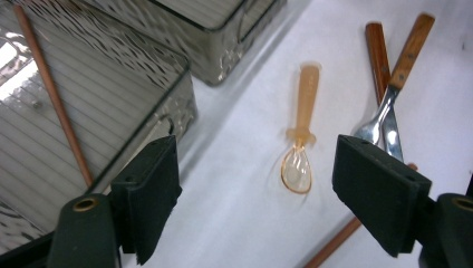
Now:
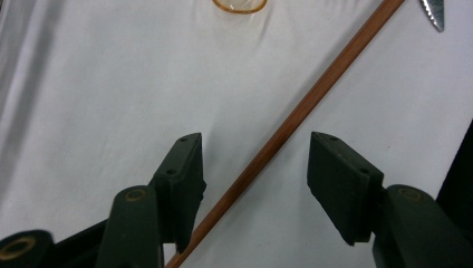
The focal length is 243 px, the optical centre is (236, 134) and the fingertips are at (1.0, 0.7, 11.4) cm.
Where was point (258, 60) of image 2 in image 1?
[299, 216]
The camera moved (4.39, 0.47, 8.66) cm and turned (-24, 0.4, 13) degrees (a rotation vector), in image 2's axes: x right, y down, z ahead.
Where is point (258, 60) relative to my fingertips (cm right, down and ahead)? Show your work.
Match in image 1: (299, 216)
Lens distortion: small
Without the rotation = (299, 216) rotated by (24, -0.4, -13) degrees = (300, 97)
Parallax in x = 300 - 258 = 42 px
Pixels from centre = 300 - 236 = 64 px
Depth = (focal length × move right - pixels from centre × move ahead) / parallax = (243 × 4.39 - 64 × 8.66) / 42 = (1066.77 - 554.24) / 42 = 512.53 / 42 = 12.2 cm
Right of the camera = (x - centre x) × depth / focal length = (258 - 236) × 12.2 / 243 = 1.1 cm
Down from the camera = (y - centre y) × depth / focal length = (60 - 134) × 12.2 / 243 = -3.7 cm
Offset = (right, down, depth) - fingertips = (1.1, -3.7, 12.2) - (1.0, 0.7, 11.4) = (0.1, -4.4, 0.8) cm
If I closed now, would that point be between the fingertips? no
